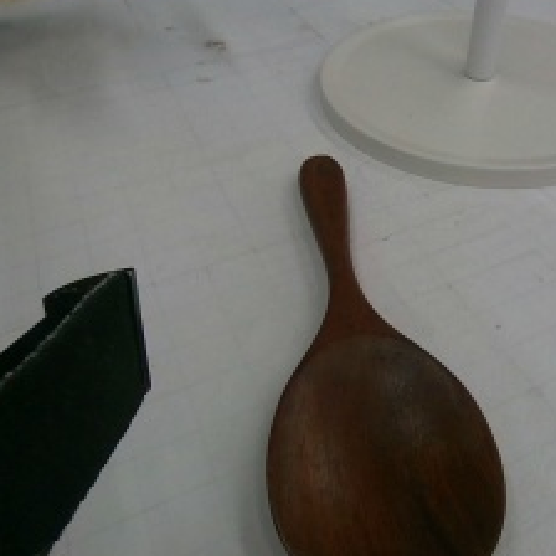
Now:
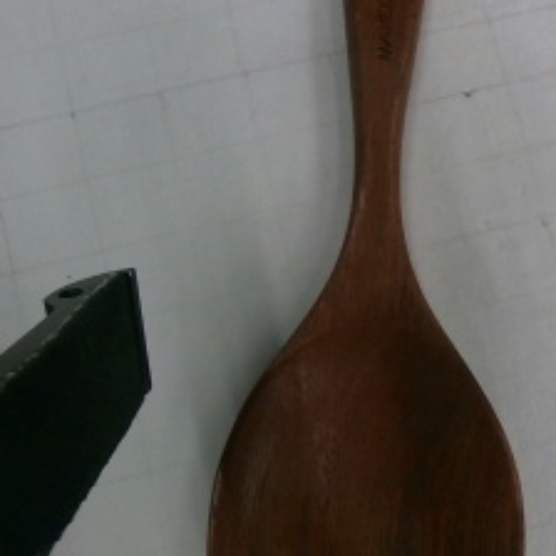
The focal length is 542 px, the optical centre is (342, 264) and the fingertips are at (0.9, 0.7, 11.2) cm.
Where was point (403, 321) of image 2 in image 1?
[375, 331]
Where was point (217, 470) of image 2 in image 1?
[265, 458]
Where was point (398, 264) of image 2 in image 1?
[363, 305]
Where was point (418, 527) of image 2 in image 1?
[422, 467]
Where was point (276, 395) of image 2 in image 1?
[302, 386]
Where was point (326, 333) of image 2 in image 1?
[327, 346]
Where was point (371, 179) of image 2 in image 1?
[337, 270]
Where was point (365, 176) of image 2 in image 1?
[334, 267]
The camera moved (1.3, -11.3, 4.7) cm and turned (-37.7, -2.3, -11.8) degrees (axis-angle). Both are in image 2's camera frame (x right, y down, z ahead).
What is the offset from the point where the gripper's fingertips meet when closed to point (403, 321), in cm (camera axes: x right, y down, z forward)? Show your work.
In image 1: (375, 331)
Lens distortion: small
With the camera's turn undone = (375, 331) rotated by (37.7, 2.3, 11.8) degrees = (429, -45)
Parallax in y = -45 − 321 = -366 px
Pixels from centre = -45 − 264 = -309 px
Depth = (focal length × move down − pixels from centre × move ahead) / parallax = (542 × (-11.3) − (-309) × 4.7) / (-366) = (-6124.6 − (-1452.3)) / (-366) = -4672.3 / (-366) = 12.8 cm
Right of the camera = (x − centre x) × depth / focal length = (403 − 342) × 12.8 / 542 = 1.4 cm
Down from the camera = (y − centre y) × depth / focal length = (321 − 264) × 12.8 / 542 = 1.3 cm
From the fingertips = (right, down, depth) − fingertips = (1.4, 1.3, 12.8) − (0.9, 0.7, 11.2) = (0.5, 0.6, 1.6) cm
If I closed now, would that point be between the fingertips? maybe
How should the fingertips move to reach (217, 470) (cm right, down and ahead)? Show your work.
In image 1: (265, 458)
Lens distortion: small
With the camera's turn undone = (265, 458) rotated by (37.7, 2.3, 11.8) degrees = (288, 72)
Parallax in y = 72 − 470 = -398 px
Pixels from centre = 72 − 264 = -192 px
Depth = (focal length × move down − pixels from centre × move ahead) / parallax = (542 × (-11.3) − (-192) × 4.7) / (-398) = (-6124.6 − (-902.4)) / (-398) = -5222.2 / (-398) = 13.1 cm
Right of the camera = (x − centre x) × depth / focal length = (217 − 342) × 13.1 / 542 = -3.0 cm
Down from the camera = (y − centre y) × depth / focal length = (470 − 264) × 13.1 / 542 = 5.0 cm
From the fingertips = (right, down, depth) − fingertips = (-3.0, 5.0, 13.1) − (0.9, 0.7, 11.2) = (-3.9, 4.3, 1.9) cm
If I closed now, would that point be between the fingertips? no
